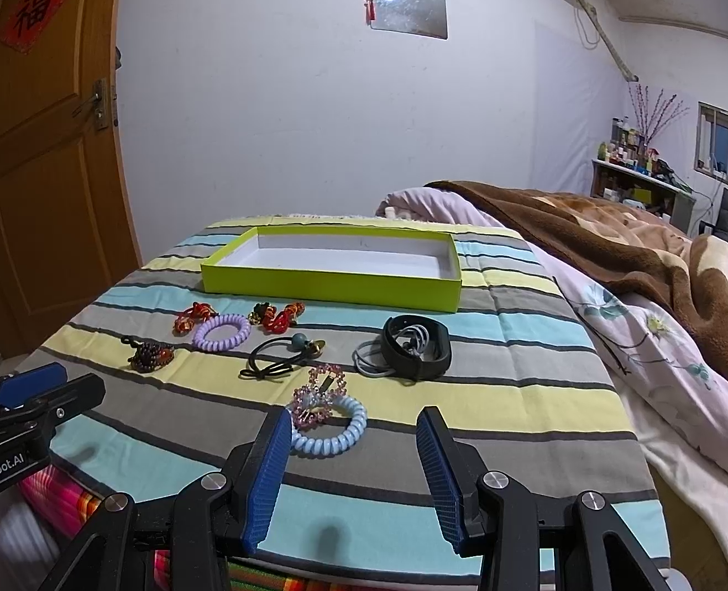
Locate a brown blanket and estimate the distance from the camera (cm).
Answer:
(629, 252), 57.7 cm

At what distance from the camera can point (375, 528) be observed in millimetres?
137

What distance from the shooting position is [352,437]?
184mm

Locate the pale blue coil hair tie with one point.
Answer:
[332,435]

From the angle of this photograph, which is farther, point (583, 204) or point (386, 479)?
point (583, 204)

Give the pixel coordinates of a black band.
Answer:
[415,347]

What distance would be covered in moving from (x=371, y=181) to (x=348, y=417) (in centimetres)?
144.9

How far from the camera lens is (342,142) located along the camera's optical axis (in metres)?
1.40

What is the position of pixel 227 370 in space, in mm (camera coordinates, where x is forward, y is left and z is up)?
(246, 107, -57)

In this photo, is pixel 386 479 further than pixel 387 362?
No

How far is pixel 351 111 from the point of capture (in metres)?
1.34

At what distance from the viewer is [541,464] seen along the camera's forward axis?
6.53 inches

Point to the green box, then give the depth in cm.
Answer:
(332, 280), 32.8 cm

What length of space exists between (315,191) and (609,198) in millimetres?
1986

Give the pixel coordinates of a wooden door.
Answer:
[39, 170]

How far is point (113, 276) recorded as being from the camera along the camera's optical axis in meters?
1.00

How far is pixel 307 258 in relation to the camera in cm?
44.6

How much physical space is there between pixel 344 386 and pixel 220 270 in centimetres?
21.0

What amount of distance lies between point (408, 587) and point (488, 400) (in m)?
0.14

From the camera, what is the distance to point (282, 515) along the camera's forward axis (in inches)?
5.55

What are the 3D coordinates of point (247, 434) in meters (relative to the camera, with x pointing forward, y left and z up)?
(0.190, 0.072, -0.086)

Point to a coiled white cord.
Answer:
(373,363)

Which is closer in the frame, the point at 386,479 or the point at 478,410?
the point at 386,479
